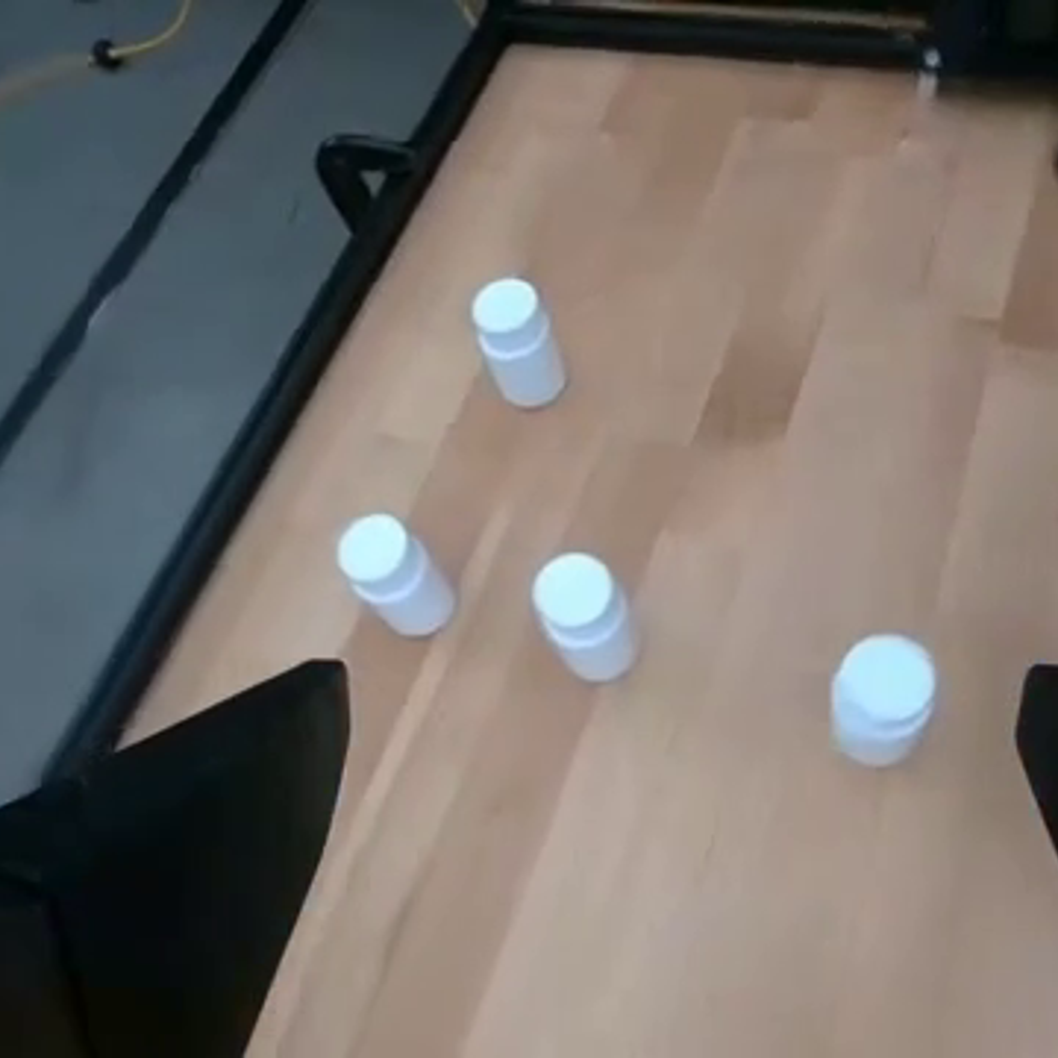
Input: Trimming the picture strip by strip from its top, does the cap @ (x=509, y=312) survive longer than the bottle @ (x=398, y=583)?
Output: no
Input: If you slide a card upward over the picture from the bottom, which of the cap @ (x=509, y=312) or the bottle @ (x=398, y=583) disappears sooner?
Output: the bottle
